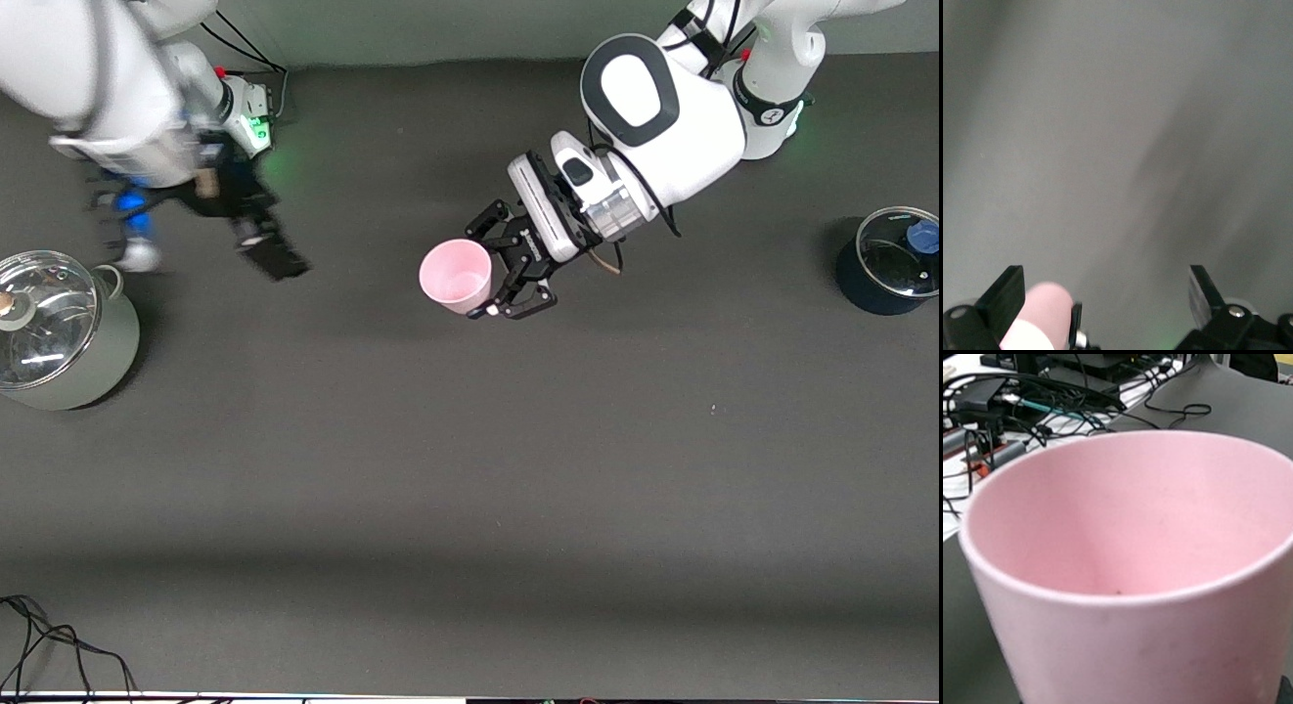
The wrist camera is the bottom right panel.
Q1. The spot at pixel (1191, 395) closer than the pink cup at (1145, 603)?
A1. No

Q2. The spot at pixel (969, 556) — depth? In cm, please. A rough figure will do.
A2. ~10 cm

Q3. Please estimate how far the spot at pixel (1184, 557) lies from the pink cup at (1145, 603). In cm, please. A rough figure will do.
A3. ~7 cm

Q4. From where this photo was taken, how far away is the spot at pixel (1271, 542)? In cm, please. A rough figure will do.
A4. ~12 cm

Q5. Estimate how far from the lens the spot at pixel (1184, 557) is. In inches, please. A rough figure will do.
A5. ~6 in

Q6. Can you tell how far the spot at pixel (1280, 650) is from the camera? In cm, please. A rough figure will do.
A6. ~10 cm

